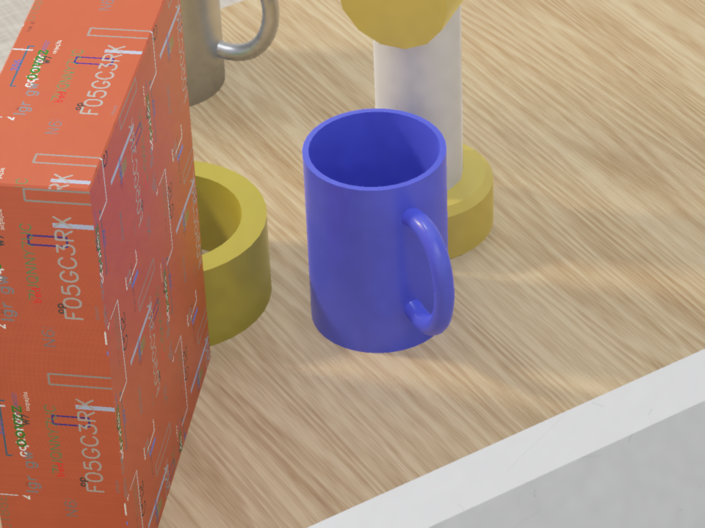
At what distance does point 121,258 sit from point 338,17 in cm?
49.3

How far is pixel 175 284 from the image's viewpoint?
4.123 ft

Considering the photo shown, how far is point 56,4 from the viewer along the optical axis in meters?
1.195

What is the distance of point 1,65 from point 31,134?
1724 mm

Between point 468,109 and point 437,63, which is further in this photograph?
point 468,109

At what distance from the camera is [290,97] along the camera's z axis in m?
1.540

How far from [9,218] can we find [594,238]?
42.2 cm

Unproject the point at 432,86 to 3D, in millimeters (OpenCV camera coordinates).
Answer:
(41, -89, 1359)

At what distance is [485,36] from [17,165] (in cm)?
54.2

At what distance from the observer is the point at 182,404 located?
4.238 feet

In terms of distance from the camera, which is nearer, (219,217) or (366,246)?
(366,246)

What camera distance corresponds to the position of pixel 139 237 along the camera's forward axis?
117.7cm

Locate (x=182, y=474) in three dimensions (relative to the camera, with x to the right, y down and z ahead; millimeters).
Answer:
(-81, 100, 1285)

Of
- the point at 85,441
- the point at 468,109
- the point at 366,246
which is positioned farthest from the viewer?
the point at 468,109

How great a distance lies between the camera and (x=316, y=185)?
4.292 ft

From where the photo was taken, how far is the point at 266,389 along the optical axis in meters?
1.334

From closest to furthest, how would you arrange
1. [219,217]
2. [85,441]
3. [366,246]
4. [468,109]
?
[85,441], [366,246], [219,217], [468,109]

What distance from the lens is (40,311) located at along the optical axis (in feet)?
3.687

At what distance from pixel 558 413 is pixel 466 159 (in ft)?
0.575

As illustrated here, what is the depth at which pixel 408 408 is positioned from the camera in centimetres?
131.8

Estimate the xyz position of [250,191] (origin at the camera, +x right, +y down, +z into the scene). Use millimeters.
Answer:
(-53, -37, 1385)

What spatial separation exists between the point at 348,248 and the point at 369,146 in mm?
67
